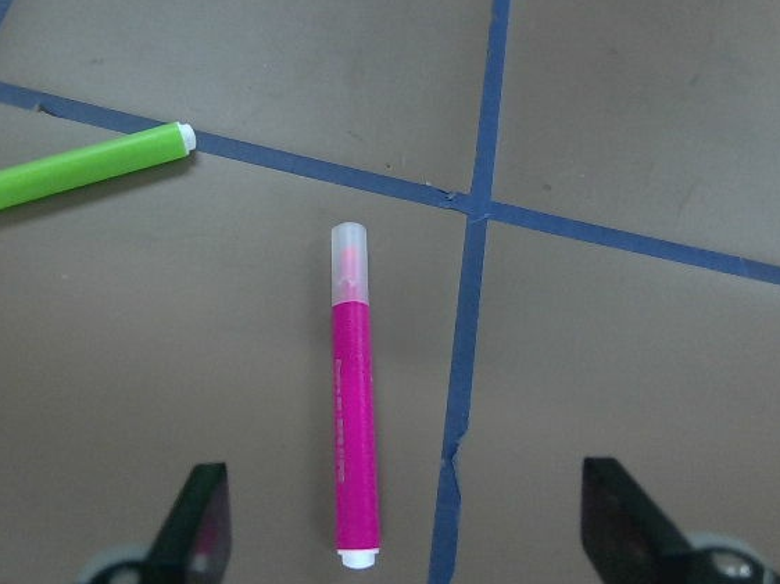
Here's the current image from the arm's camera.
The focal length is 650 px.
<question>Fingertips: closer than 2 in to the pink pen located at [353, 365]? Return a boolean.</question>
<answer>false</answer>
